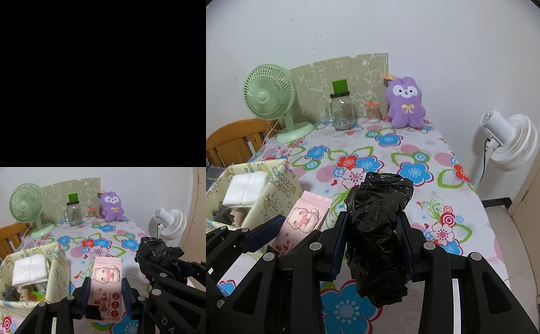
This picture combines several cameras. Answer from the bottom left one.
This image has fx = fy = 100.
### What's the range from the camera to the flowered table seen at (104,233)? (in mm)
approximately 445 mm

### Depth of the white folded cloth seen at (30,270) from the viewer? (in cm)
approximately 15.0 cm

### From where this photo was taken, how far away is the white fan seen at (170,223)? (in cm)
approximately 59.8 cm

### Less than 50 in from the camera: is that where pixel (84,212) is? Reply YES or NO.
YES

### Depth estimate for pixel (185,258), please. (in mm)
approximately 923 mm

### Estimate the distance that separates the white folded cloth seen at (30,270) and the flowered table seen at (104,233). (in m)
approximately 0.352 m

